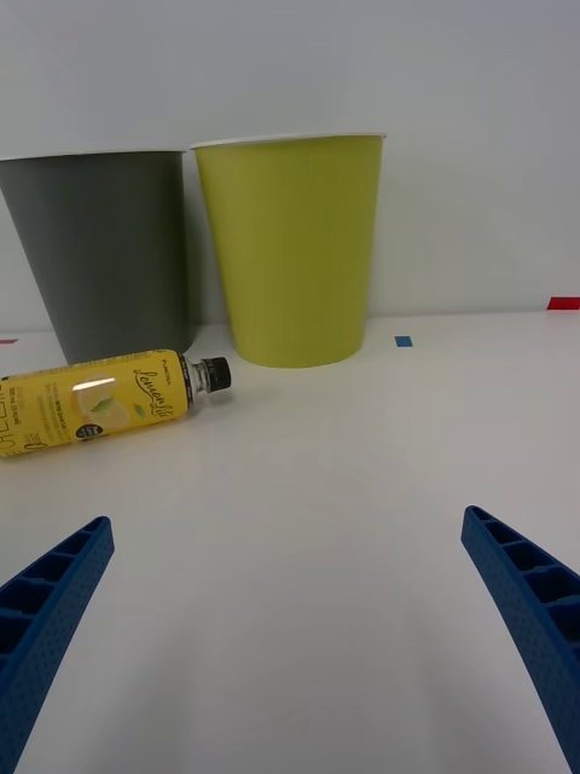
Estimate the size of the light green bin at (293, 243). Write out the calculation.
Real size ~ 22.9 cm
Edges: (288, 138), (299, 367)
Apparent size = sqrt((299 - 288)**2 + (367 - 138)**2) = 229 px
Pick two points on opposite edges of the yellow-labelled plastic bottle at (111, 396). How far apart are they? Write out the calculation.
Real size ~ 6.2 cm
Edges: (105, 359), (118, 430)
Apparent size = sqrt((118 - 105)**2 + (430 - 359)**2) = 72 px
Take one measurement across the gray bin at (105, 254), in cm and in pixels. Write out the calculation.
Real size ~ 16.9 cm
Edges: (29, 261), (186, 252)
Apparent size = sqrt((186 - 29)**2 + (261 - 252)**2) = 157 px
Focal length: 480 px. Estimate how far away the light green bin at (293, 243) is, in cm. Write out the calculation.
Distance = focal length * real size / apparent size = 480 * 22.9 / 229 = 48.0 cm
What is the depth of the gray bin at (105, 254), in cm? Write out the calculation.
Distance = focal length * real size / apparent size = 480 * 16.9 / 157 = 51.7 cm
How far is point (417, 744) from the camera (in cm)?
18.5
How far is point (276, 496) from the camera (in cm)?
33.0
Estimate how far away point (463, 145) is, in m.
0.58
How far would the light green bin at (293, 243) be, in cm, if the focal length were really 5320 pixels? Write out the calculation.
Distance = focal length * real size / apparent size = 5320 * 22.9 / 229 = 532.0 cm
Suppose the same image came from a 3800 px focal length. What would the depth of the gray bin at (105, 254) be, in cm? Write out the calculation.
Distance = focal length * real size / apparent size = 3800 * 16.9 / 157 = 409.0 cm
